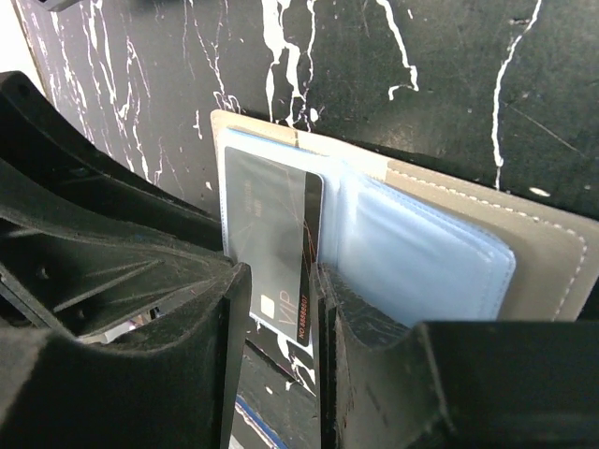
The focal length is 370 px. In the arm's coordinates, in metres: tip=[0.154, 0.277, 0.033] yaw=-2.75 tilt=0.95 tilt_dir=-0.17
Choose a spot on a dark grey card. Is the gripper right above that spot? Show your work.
Dark grey card: at (271, 214)
Spot straight below the gripper: (297, 261)
Gap right in the image: about -0.016 m
Gap up in the image: about 0.017 m
Image right, in the arm's axes = (cos(yaw), sin(yaw)) = (cos(-2.75), sin(-2.75)) = (-0.924, -0.382)
Image up, in the arm's axes = (-sin(yaw), cos(yaw)) = (0.382, -0.924)
Move = gap right * image right + gap up * image up = -0.016 * (-0.924, -0.382) + 0.017 * (0.382, -0.924) = (0.021, -0.010) m
New position = tip + move = (0.154, 0.277) + (0.021, -0.010) = (0.175, 0.267) m
Distance to move = sqrt(0.021^2 + (-0.010)^2) = 0.023 m
Lined up (within 0.02 m)? 0.023 >= 0.02, so no
